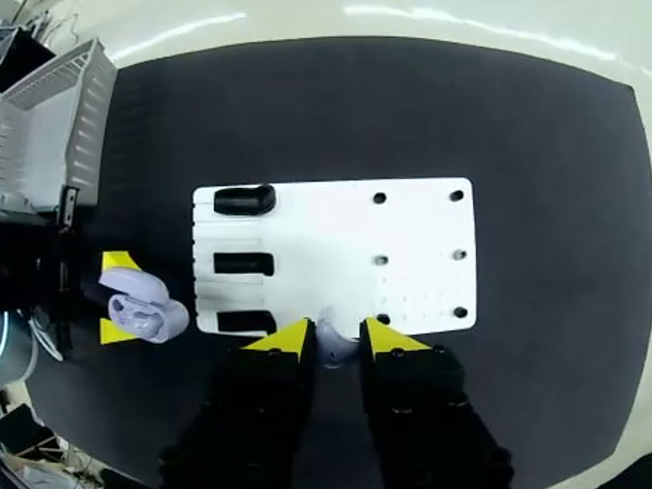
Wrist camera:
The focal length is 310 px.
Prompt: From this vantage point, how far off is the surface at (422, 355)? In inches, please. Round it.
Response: 4 inches

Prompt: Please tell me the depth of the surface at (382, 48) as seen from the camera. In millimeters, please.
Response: 306 millimeters

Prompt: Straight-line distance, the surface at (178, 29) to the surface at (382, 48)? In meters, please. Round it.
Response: 0.30 meters

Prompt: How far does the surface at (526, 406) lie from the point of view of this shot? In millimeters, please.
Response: 291 millimeters

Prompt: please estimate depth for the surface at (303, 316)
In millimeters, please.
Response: 304 millimeters

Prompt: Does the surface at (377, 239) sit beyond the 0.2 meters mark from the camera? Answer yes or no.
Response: yes

